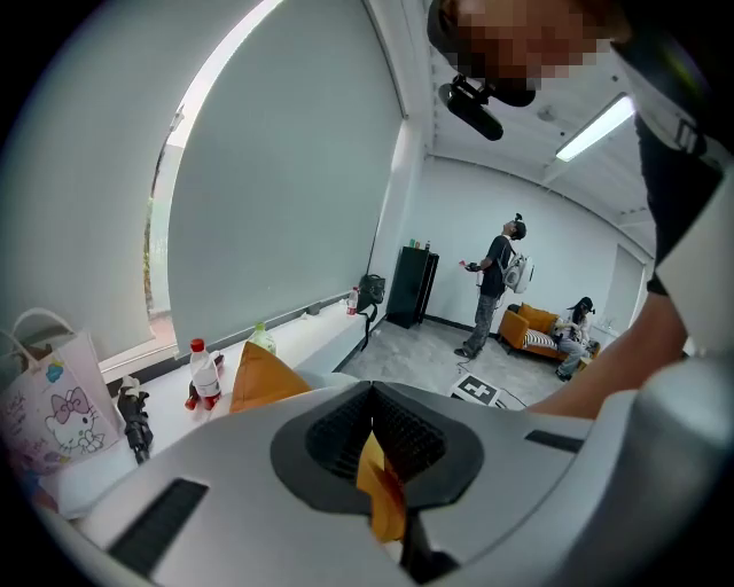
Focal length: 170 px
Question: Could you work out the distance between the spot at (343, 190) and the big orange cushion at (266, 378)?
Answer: approximately 1.059 m

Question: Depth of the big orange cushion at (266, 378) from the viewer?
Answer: approximately 0.257 m

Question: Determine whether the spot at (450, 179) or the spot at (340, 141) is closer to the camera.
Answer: the spot at (340, 141)

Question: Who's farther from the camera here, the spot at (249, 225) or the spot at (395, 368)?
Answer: the spot at (395, 368)

